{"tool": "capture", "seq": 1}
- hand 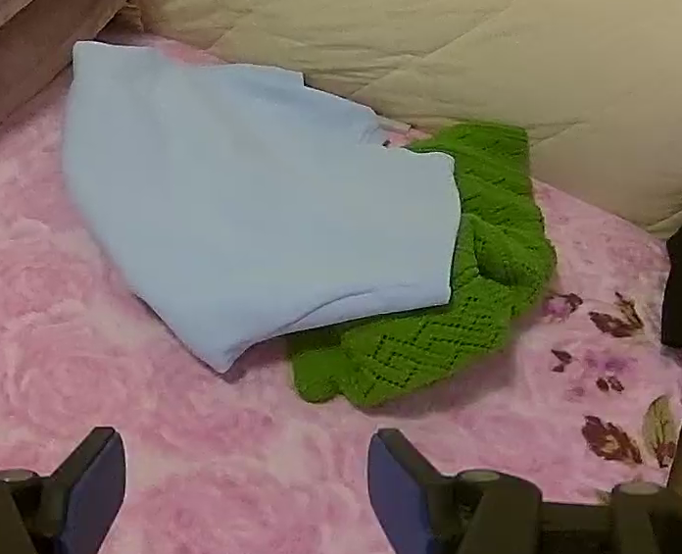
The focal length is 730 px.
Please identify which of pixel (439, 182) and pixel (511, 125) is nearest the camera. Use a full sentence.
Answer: Comparing pixel (439, 182) with pixel (511, 125), the nearer to the camera is pixel (439, 182).
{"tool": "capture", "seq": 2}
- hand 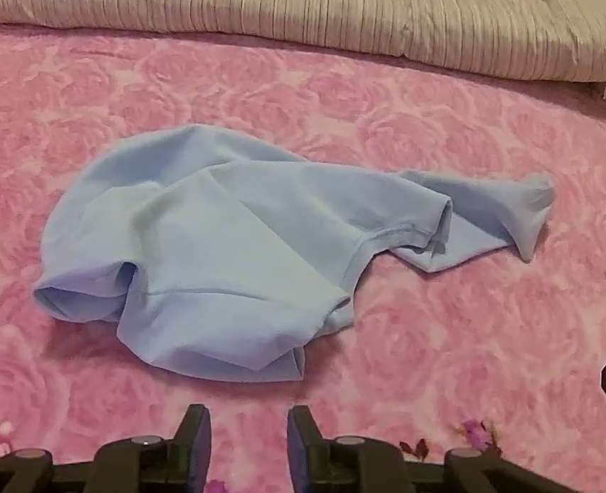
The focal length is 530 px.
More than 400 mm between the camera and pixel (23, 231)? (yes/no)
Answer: yes
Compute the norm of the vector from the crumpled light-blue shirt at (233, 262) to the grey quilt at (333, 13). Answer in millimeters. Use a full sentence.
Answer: The direct distance between the crumpled light-blue shirt at (233, 262) and the grey quilt at (333, 13) works out to 549 mm.
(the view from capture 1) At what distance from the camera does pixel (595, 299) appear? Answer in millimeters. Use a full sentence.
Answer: The z-distance from the camera to pixel (595, 299) is 743 mm.
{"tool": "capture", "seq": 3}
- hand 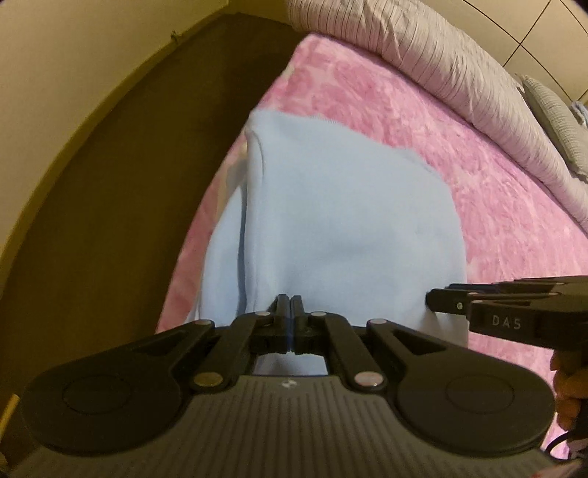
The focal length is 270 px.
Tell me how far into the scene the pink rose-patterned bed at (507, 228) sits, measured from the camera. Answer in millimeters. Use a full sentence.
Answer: The z-distance from the camera to the pink rose-patterned bed at (507, 228) is 392 mm.
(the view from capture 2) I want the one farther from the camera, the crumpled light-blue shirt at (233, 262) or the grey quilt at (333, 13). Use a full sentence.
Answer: Checking the crumpled light-blue shirt at (233, 262) against the grey quilt at (333, 13), the farther from the camera turns out to be the grey quilt.
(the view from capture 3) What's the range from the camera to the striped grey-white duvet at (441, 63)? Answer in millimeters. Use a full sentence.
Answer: Along the camera's viewing axis, the striped grey-white duvet at (441, 63) is 458 mm out.
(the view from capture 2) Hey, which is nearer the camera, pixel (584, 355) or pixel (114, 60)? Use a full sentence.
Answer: The nearer to the camera, of pixel (584, 355) and pixel (114, 60), is pixel (584, 355).
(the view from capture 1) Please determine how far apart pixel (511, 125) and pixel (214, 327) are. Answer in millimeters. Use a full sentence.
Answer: Measured point to point, pixel (511, 125) and pixel (214, 327) are 457 mm apart.
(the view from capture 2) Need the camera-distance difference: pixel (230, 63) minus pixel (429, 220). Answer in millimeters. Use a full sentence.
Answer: The difference in camera distance, pixel (230, 63) minus pixel (429, 220), is 240 mm.
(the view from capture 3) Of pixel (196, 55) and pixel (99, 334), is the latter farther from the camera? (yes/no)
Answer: no
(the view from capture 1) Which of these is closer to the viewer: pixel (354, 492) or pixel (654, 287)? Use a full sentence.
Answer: Of the two, pixel (354, 492) and pixel (654, 287), the one nearest the camera is pixel (354, 492).
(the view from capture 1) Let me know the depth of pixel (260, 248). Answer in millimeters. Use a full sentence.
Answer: Relative to the camera, pixel (260, 248) sits at a depth of 663 mm.
